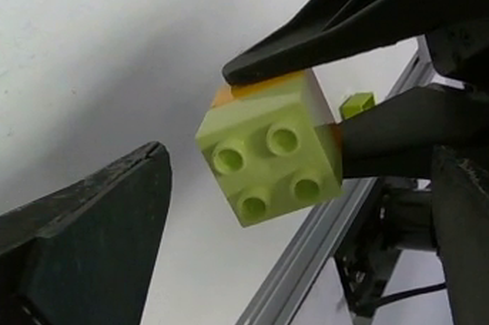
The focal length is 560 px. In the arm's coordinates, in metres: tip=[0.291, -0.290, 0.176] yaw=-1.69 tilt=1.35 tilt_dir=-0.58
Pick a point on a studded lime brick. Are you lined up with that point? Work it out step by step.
Studded lime brick: at (267, 141)
Going straight down, the gripper lands at: (289, 156)
Offset right in the image ≈ -0.006 m
Offset up in the image ≈ 0.004 m
Image right, in the arm's axes = (cos(yaw), sin(yaw)) = (cos(-1.69), sin(-1.69)) = (-0.119, -0.993)
Image up, in the arm's axes = (-sin(yaw), cos(yaw)) = (0.993, -0.119)
Move = offset right × image right + offset up × image up = -0.006 × (-0.119, -0.993) + 0.004 × (0.993, -0.119) = (0.005, 0.005) m
New position = tip + move = (0.291, -0.290) + (0.005, 0.005) = (0.296, -0.285) m
Distance to move = √(0.005² + 0.005²) = 0.007 m
Lined up (within 0.02 m)? 0.007 < 0.02, so yes
